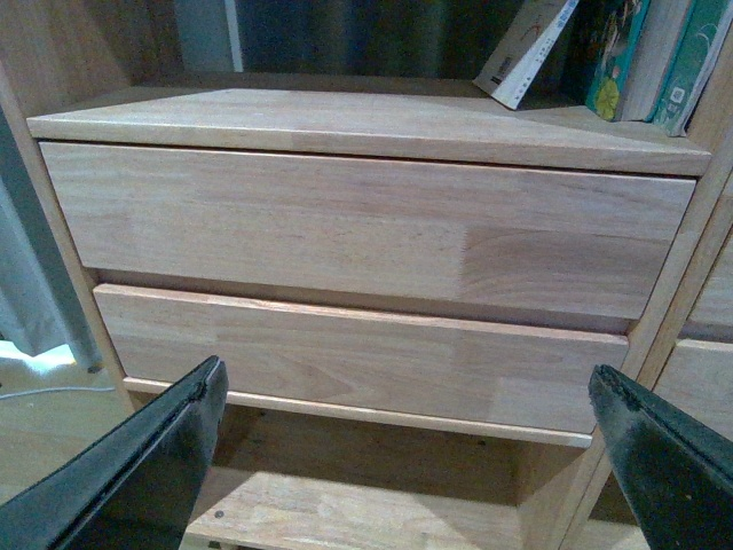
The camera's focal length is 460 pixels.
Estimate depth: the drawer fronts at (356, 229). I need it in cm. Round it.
approximately 41 centimeters

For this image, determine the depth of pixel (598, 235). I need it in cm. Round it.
approximately 37 centimeters

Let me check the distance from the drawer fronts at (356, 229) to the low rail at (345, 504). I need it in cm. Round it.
approximately 56 centimeters

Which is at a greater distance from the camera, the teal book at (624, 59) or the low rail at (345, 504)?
the low rail

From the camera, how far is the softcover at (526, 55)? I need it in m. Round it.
approximately 0.44 meters

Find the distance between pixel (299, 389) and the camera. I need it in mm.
approximately 525 millimeters

